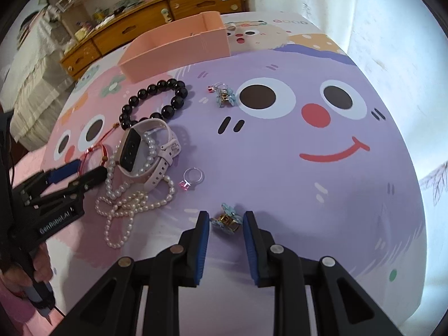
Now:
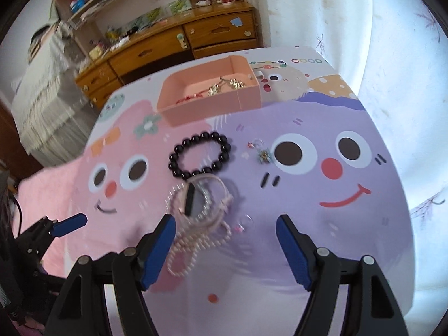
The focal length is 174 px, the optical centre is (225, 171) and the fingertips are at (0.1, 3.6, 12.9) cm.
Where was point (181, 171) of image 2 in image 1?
[130, 121]
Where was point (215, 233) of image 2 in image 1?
[156, 191]
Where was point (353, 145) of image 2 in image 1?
[343, 95]
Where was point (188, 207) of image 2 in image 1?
[130, 159]
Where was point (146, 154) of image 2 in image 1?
[105, 112]
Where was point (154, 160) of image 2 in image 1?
[110, 117]
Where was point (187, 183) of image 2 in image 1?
[129, 130]
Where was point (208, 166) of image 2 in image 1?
[157, 112]
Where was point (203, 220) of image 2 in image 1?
[142, 173]
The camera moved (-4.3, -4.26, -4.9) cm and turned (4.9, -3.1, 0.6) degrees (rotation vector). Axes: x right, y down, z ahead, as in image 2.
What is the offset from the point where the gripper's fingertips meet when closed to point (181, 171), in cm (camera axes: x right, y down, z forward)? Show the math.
Match in image 1: (130, 121)
Lens distortion: too large to triangulate
Depth ≈ 24.2 cm
Right of the camera ≈ -6.3 cm
Down from the camera ≈ 0.0 cm
Offset = (right, down, depth) - fingertips = (-6.3, 0.0, 24.2) - (0.1, 3.6, 12.9) = (-6.4, -3.6, 11.3) cm
Would the fingertips close on that exact spot? no
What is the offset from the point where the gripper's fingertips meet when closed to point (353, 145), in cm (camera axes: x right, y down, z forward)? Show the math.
Match in image 1: (343, 95)
Lens distortion: too large to triangulate
Depth ≈ 21.1 cm
Right of the camera ≈ 19.5 cm
Down from the camera ≈ -3.9 cm
Offset = (right, down, depth) - fingertips = (19.5, -3.9, 21.1) - (0.1, 3.6, 12.9) = (19.4, -7.5, 8.2) cm
Would the fingertips close on that exact spot? no
